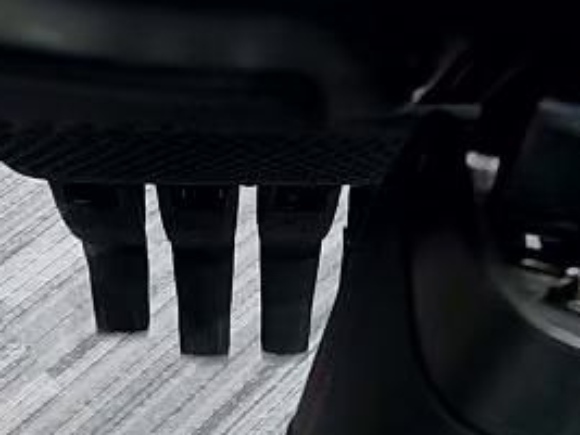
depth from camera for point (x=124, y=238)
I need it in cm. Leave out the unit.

14.8

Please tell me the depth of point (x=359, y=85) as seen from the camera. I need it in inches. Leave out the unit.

2.4

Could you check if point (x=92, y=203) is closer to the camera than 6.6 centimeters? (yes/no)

no

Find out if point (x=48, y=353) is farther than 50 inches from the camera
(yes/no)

no

